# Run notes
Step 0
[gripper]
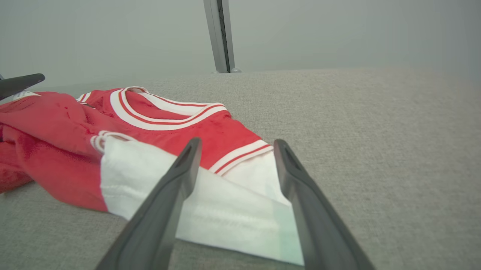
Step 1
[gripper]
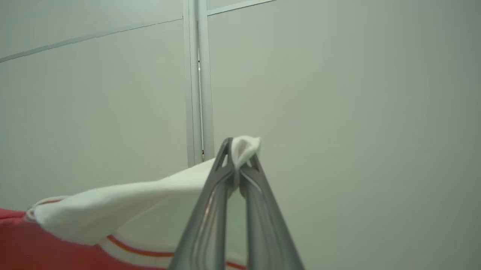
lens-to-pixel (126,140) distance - 53.8 cm.
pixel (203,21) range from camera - 54.1 cm.
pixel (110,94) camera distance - 56.2 cm.
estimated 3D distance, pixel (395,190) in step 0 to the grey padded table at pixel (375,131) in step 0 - 6.6 cm.
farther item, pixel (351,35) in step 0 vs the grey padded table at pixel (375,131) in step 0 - Pixel (351,35) in step 0.
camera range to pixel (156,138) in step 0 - 17.6 cm.
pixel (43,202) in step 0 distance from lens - 14.2 cm.
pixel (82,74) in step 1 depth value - 58.4 cm.
